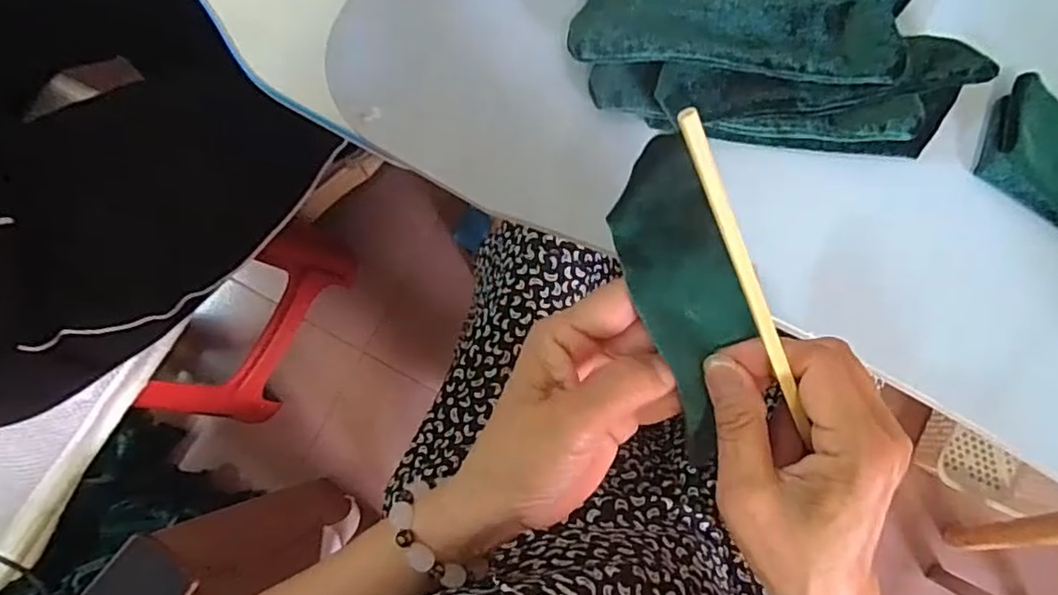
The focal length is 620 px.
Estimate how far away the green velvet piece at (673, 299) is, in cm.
26.6
